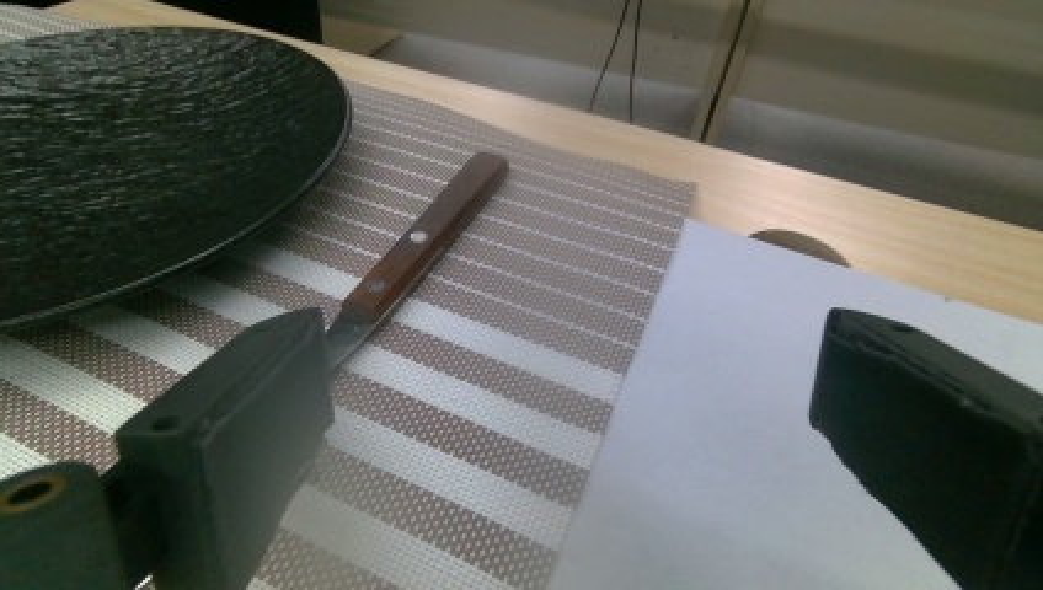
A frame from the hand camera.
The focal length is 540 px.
Suppose the black textured plate seen at column 175, row 129 gets flicked horizontally so it leaves the picture as soon as possible. Does it go left or right?
Left.
If this photo were flipped top to bottom, which half would the part of the black textured plate seen at column 175, row 129 appear in, left or right?
Left.
